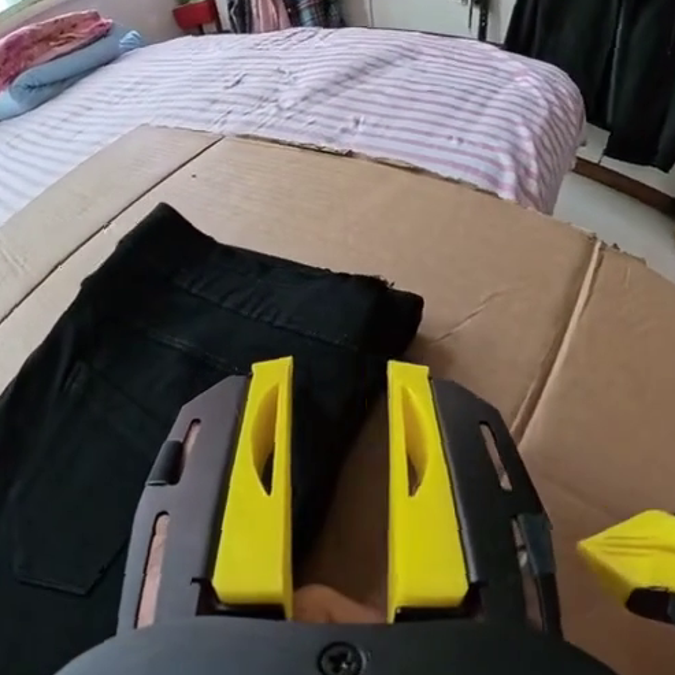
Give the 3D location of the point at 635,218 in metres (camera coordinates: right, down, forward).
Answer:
(1.329, -0.552, 1.377)

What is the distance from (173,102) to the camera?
827 mm

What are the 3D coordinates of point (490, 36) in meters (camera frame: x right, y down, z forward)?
(0.704, -1.398, 1.390)

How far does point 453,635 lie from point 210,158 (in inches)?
24.42

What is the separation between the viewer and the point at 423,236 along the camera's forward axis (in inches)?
14.63

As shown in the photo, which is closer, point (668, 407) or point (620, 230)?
point (668, 407)

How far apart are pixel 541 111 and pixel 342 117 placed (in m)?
0.411

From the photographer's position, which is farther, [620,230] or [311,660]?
[620,230]

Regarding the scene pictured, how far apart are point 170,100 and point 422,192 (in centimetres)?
81.3

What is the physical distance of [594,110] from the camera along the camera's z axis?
1247 millimetres

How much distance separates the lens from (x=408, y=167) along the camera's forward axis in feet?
1.471

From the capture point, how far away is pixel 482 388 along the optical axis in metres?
0.273

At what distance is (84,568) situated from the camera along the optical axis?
213mm

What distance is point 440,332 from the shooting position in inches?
12.01

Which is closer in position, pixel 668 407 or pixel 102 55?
pixel 668 407

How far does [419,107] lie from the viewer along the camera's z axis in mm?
620

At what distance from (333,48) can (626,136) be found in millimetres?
1204

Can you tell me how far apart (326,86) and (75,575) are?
876mm

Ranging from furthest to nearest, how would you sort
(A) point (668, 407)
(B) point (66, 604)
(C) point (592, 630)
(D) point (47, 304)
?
(D) point (47, 304) > (A) point (668, 407) > (B) point (66, 604) > (C) point (592, 630)

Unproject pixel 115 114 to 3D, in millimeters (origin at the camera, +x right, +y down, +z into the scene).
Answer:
(-612, -632, 872)

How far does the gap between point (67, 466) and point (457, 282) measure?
373 millimetres

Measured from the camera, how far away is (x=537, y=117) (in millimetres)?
628

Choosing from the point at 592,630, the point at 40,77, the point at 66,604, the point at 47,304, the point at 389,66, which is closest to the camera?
the point at 592,630
